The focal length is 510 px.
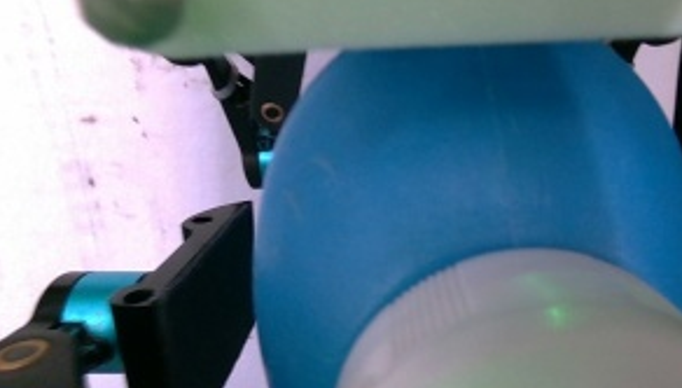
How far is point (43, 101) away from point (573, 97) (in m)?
0.273

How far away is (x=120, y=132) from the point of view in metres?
0.269

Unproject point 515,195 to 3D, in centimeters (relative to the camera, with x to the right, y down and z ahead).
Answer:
(2.2, 0.0, 6.1)

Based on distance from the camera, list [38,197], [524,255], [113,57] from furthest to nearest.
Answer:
1. [38,197]
2. [113,57]
3. [524,255]

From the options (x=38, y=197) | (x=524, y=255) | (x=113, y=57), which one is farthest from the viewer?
(x=38, y=197)

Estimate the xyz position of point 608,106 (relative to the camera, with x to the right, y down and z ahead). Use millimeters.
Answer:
(36, -12, 65)

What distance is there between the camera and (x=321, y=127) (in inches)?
2.91

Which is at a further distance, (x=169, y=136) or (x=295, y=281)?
(x=169, y=136)

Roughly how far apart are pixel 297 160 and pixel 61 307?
4.8 centimetres

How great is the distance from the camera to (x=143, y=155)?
10.64 inches

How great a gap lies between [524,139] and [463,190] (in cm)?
1.0

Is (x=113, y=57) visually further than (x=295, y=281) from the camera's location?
Yes

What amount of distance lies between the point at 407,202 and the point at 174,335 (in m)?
0.044

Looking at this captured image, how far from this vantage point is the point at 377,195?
6.6 cm

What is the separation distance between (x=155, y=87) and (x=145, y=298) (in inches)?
7.89

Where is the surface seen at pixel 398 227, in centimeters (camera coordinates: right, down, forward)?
(0.7, 0.4, 6.4)

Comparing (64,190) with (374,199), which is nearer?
(374,199)

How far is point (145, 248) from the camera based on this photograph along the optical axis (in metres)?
0.282

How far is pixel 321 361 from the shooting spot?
68mm

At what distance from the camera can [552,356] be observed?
0.044 metres

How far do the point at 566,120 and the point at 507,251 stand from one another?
1.9 centimetres

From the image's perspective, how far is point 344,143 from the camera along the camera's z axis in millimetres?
71

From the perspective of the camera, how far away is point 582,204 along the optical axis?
61 mm
